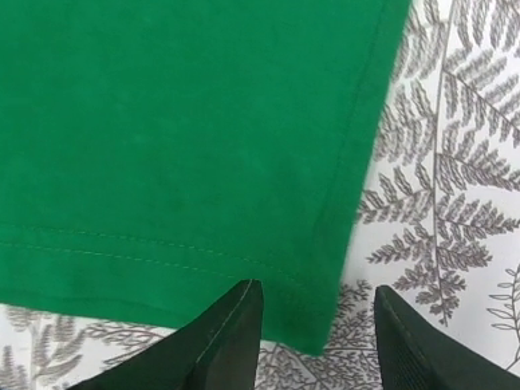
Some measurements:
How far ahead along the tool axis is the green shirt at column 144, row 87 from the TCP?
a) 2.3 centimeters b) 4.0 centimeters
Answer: b
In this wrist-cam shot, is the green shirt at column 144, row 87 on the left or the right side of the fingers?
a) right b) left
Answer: b
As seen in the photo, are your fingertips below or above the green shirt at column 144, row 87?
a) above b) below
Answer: b
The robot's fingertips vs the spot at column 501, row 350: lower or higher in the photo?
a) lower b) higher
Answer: b
